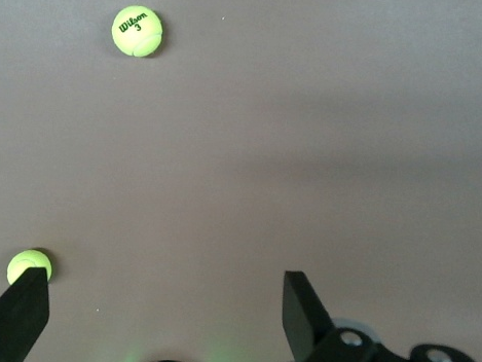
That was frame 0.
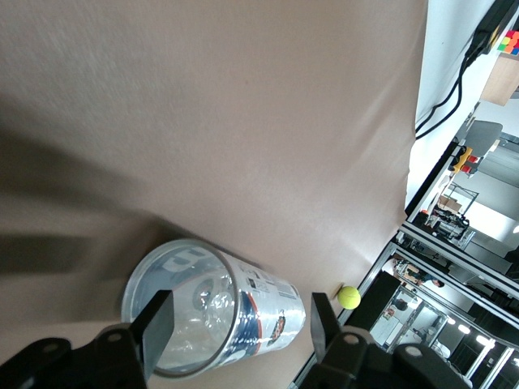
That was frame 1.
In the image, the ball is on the right.
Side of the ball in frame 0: left.
